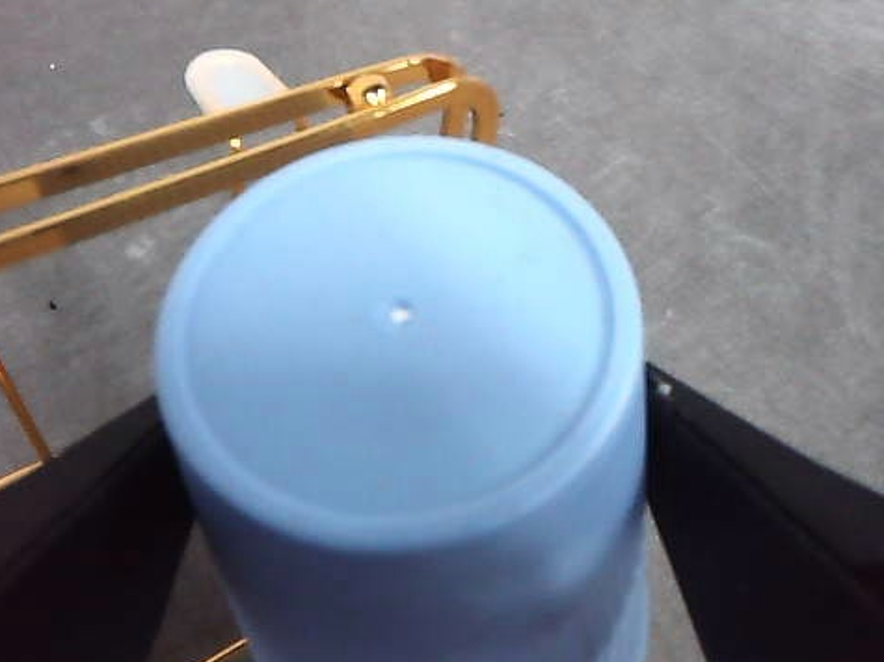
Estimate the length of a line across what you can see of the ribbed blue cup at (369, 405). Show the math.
True span: about 5.1 cm
Edges: (163, 409), (643, 401)
Apparent span = sqrt((643 - 163)^2 + (409 - 401)^2) = 480 px
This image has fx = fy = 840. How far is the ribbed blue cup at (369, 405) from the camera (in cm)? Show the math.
Depth = focal length * true span / apparent span = 840 * 5.1 / 480 = 8.9 cm
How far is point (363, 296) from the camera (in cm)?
9.5
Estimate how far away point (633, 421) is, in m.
0.09
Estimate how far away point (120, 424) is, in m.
0.11
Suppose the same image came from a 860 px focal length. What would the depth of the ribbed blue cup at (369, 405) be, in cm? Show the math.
Depth = focal length * true span / apparent span = 860 * 5.1 / 480 = 9.1 cm
